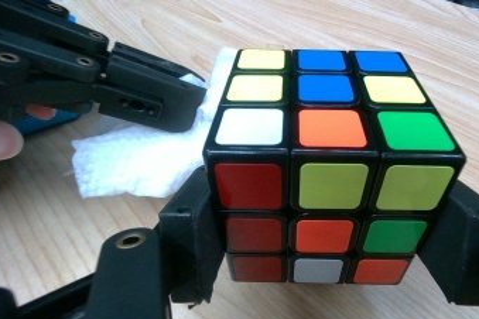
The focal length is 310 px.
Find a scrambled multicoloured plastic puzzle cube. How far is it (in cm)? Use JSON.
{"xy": [335, 158], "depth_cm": 6.1}
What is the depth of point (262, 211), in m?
0.071
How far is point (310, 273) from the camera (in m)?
0.088
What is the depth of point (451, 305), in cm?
12.6
